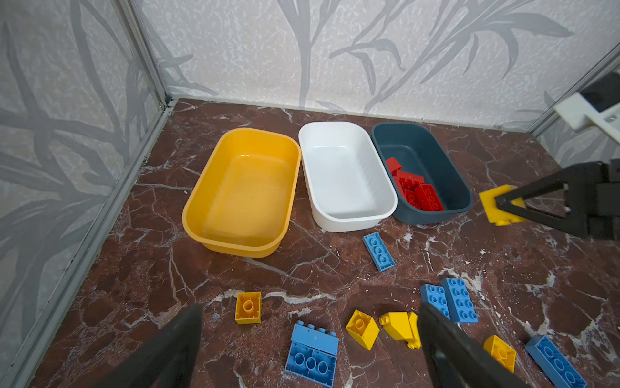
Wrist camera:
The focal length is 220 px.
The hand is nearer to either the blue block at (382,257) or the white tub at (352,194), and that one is the blue block.
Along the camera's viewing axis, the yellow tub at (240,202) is 42.7 cm out.
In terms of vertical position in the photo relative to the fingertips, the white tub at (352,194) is further up.
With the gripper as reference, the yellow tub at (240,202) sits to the left.
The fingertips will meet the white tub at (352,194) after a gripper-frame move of 10.0 cm right, 12.8 cm down and 36.2 cm forward.
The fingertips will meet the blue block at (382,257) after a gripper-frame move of 13.8 cm right, 18.9 cm down and 24.3 cm forward.
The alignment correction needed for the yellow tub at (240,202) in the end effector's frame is 13.0 cm left and 11.9 cm down.
